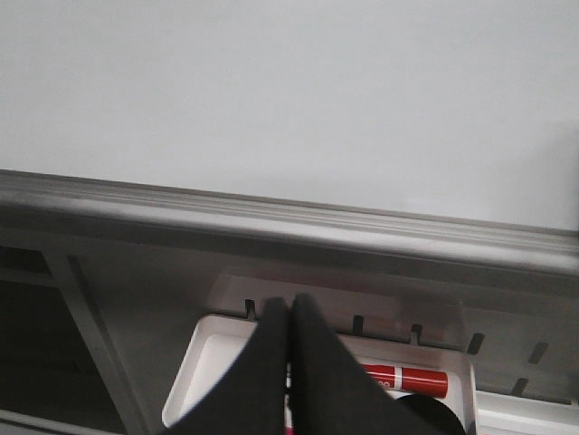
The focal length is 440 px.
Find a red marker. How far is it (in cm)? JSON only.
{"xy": [429, 382], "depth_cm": 31.6}
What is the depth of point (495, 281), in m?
0.229
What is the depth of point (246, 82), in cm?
23.9
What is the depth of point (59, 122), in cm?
25.4
